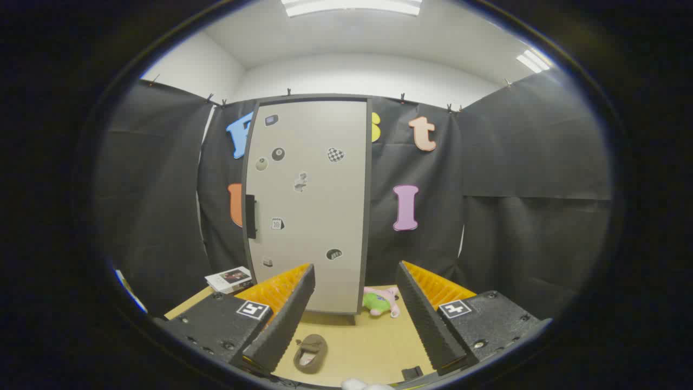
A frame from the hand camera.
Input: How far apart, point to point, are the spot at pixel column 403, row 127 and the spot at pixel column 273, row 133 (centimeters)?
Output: It's about 87.9 cm.
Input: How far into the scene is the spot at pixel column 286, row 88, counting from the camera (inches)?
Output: It's about 42.0 in away.
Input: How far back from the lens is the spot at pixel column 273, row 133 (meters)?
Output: Approximately 0.477 m.
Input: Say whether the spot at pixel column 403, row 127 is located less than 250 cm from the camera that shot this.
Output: Yep
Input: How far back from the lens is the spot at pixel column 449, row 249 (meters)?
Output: The depth is 1.087 m.
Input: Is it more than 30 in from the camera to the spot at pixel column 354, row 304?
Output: Nope
